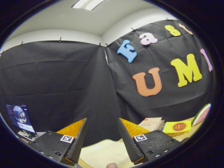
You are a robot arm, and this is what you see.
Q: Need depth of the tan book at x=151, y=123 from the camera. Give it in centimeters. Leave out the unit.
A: 47.1
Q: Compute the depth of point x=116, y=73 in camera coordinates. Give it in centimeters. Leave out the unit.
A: 104.0
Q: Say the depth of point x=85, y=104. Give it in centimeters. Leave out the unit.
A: 78.0
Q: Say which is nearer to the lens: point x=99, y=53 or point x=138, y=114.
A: point x=138, y=114
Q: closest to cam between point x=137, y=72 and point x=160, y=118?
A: point x=160, y=118
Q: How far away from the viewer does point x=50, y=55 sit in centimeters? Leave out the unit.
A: 59.9
